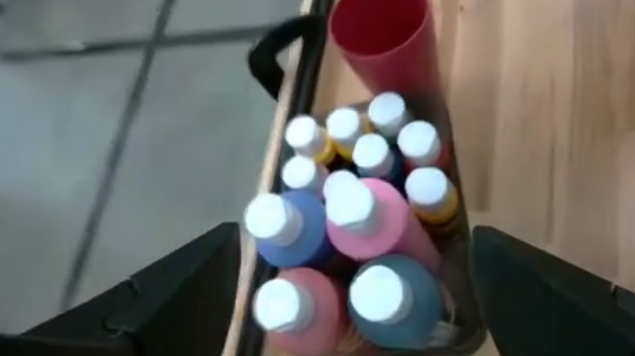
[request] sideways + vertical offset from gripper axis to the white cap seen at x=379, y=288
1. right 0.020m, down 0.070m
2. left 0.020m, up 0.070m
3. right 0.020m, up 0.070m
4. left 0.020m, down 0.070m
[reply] 1.
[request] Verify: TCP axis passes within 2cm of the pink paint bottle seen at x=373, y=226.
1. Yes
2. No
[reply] 2.
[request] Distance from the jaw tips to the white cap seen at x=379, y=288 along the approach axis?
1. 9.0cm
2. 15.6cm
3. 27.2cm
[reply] 1.
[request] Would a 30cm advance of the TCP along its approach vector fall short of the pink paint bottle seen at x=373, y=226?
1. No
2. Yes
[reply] 1.
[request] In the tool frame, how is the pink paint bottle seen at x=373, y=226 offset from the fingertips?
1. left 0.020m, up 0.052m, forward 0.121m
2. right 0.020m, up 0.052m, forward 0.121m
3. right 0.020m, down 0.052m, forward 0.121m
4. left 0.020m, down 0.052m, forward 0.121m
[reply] 3.
